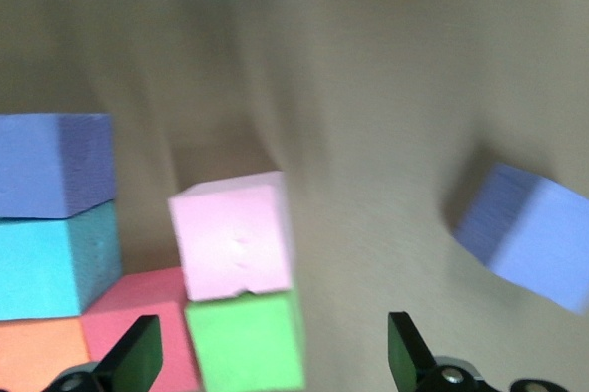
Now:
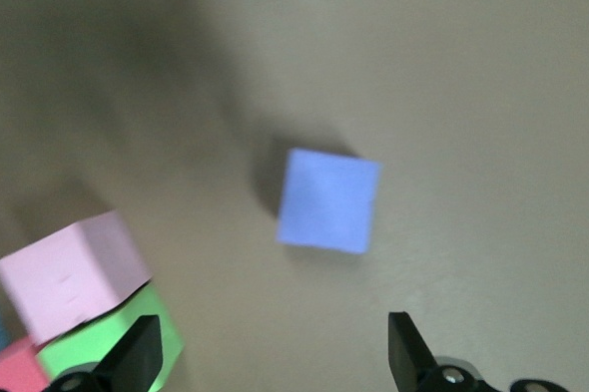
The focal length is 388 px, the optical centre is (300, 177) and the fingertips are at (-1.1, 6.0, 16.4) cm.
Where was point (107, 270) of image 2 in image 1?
[286, 246]
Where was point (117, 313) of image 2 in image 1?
[285, 297]
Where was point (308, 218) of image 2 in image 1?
[527, 256]
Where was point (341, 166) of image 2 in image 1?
out of view
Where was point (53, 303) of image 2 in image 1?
[219, 263]
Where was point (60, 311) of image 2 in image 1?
[224, 274]
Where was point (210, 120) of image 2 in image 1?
[415, 106]
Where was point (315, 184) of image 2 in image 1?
[552, 222]
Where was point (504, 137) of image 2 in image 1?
out of view
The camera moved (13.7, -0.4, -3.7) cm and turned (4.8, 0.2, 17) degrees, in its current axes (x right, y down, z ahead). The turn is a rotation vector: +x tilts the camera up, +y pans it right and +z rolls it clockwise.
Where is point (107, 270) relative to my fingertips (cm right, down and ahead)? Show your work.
In image 1: (286, 246)
Lens distortion: small
Corrected for the turn = (286, 246) rotated by (-4.8, -0.2, -17) degrees = (310, 281)
Shift in x = 310 - 107 = 203 px
Pixels from centre = 310 - 300 = 10 px
Depth = (focal length * move right - pixels from centre * move ahead) / shift = (388 * 13.7 - 10 * (-3.7)) / 203 = (5315.6 - (-37)) / 203 = 5352.6 / 203 = 26.4 cm
Right of the camera ≈ -13.3 cm
Down from the camera ≈ 6.4 cm
Offset = (right, down, depth) - fingertips = (-13.3, 6.4, 26.4) - (-1.1, 6.0, 16.4) = (-12.2, 0.4, 10.0) cm
Would closing now pinch that exact spot? no
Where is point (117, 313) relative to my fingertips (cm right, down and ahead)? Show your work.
In image 1: (285, 297)
Lens distortion: small
Corrected for the turn = (285, 297) rotated by (-4.8, -0.2, -17) degrees = (325, 332)
Shift in x = 325 - 117 = 208 px
Pixels from centre = 325 - 300 = 25 px
Depth = (focal length * move right - pixels from centre * move ahead) / shift = (388 * 13.7 - 25 * (-3.7)) / 208 = (5315.6 - (-92.5)) / 208 = 5408.1 / 208 = 26.0 cm
Right of the camera ≈ -12.4 cm
Down from the camera ≈ 9.3 cm
Offset = (right, down, depth) - fingertips = (-12.4, 9.3, 26.0) - (-1.1, 6.0, 16.4) = (-11.3, 3.3, 9.6) cm
Would closing now pinch that exact spot? no
